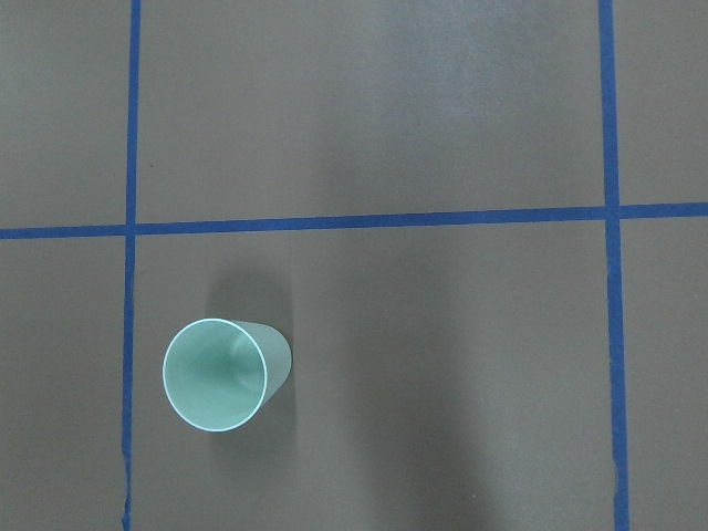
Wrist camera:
Question: Quick check: width of the green cup?
Answer: I'd put it at 8.6 cm.

